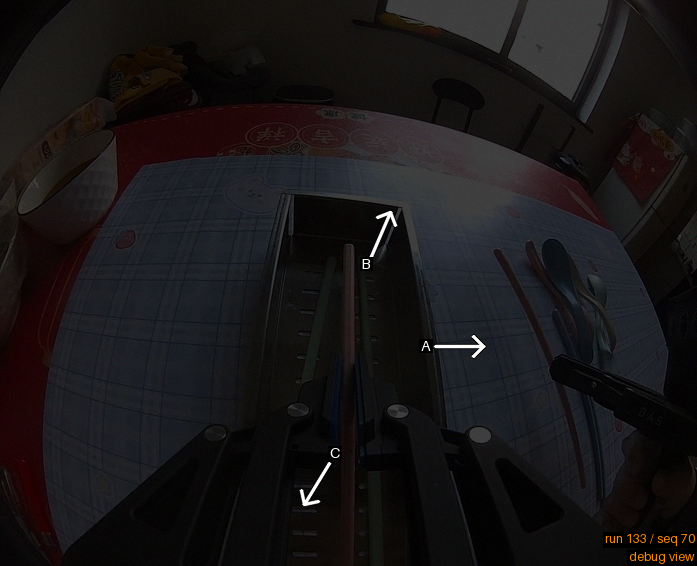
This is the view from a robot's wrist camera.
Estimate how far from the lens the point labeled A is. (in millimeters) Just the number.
185

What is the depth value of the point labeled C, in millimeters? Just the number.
111

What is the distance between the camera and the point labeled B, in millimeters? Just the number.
195

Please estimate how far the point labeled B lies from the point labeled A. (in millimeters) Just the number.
126

